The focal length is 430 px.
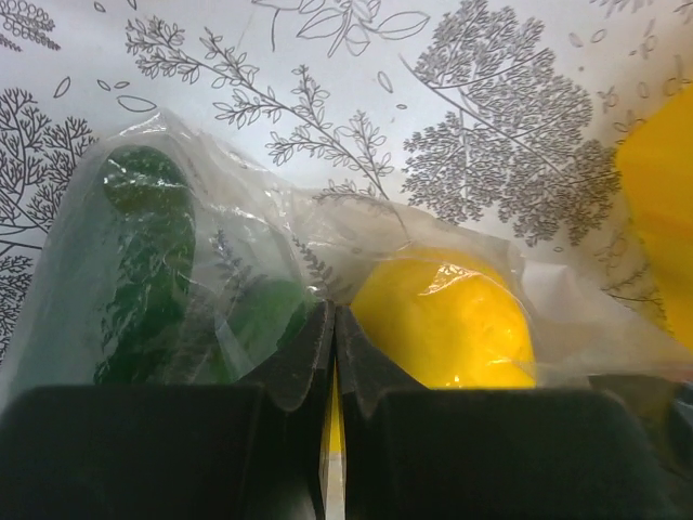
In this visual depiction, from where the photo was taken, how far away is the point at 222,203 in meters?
0.15

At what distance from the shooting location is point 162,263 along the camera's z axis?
0.14 metres

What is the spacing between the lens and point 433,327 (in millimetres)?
130

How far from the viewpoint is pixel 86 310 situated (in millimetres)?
141

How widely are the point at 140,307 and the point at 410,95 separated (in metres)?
0.12

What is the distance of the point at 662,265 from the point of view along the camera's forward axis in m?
0.22

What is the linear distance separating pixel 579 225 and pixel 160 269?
0.20 metres

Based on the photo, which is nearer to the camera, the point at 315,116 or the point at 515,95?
the point at 315,116

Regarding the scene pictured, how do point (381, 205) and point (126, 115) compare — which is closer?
point (126, 115)

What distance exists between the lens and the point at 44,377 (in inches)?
5.62

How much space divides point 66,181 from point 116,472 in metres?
0.14

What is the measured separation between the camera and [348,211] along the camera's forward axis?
0.17 meters

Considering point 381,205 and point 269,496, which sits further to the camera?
point 381,205

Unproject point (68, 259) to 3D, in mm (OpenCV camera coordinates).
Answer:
(-90, -2, 140)

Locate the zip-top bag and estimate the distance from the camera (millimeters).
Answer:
(357, 233), 175 millimeters

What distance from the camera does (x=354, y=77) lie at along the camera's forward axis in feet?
0.51

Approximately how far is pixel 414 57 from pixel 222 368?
135 mm

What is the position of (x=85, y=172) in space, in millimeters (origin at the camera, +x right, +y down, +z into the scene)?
(-83, -30, 138)
